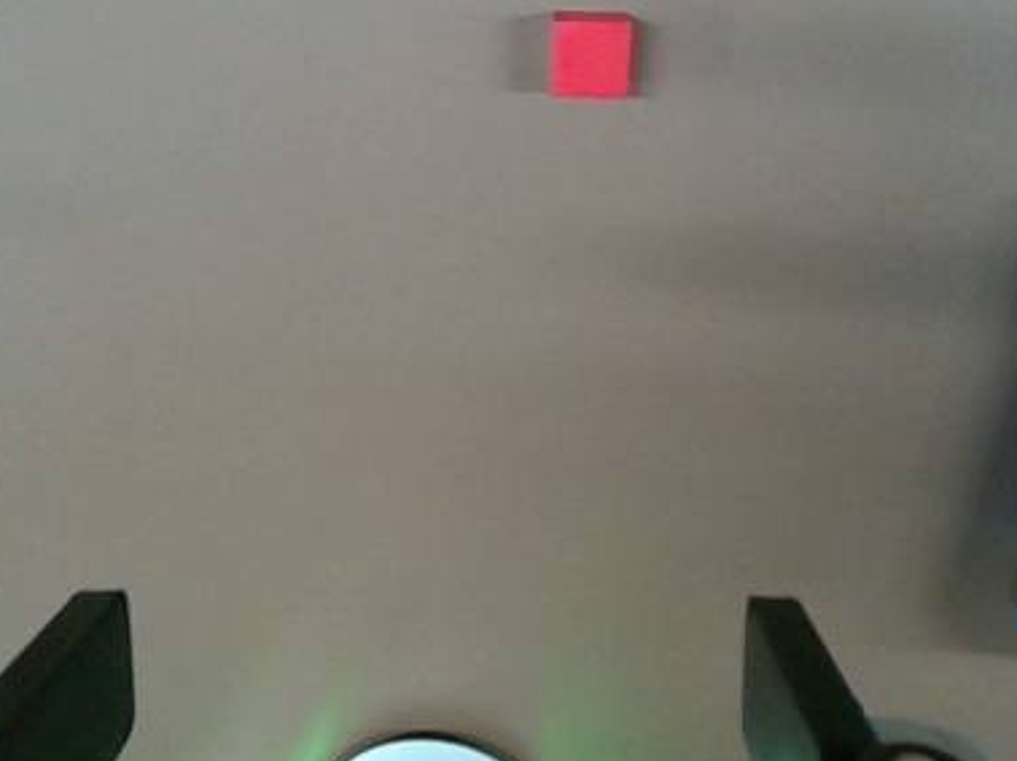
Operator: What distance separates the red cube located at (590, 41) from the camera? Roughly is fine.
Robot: Its depth is about 48 cm.
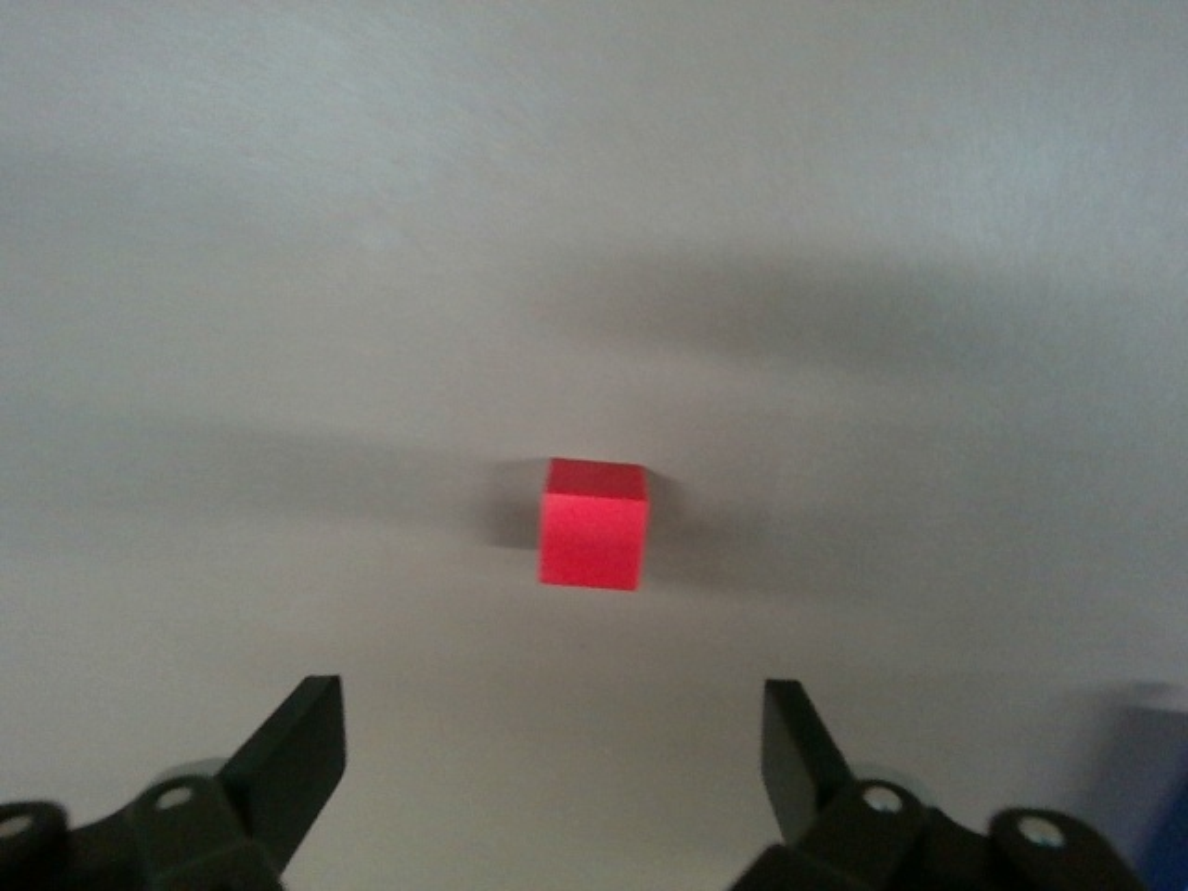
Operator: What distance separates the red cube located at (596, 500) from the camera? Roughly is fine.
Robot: Its depth is about 22 cm.
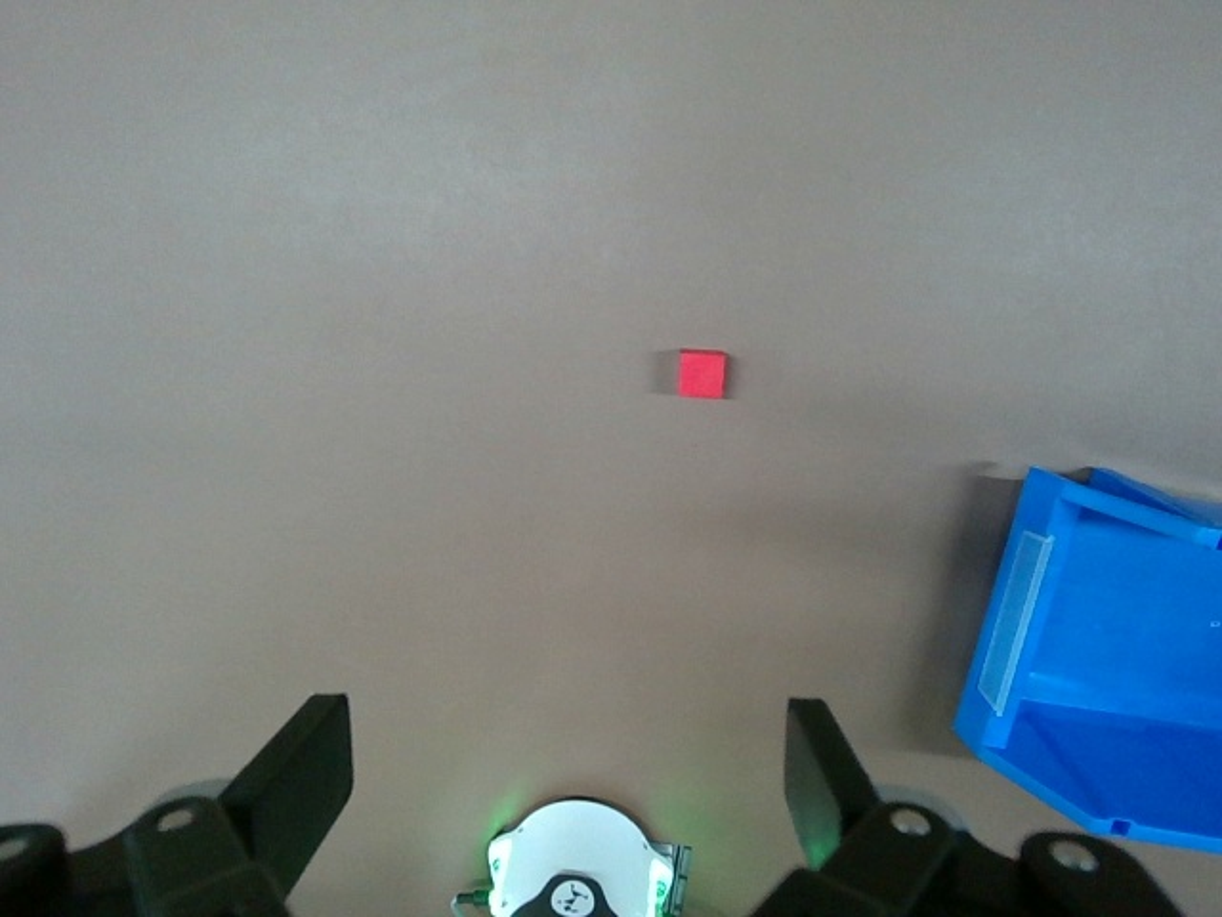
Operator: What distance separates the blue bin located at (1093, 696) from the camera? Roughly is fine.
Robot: Its depth is about 64 cm.
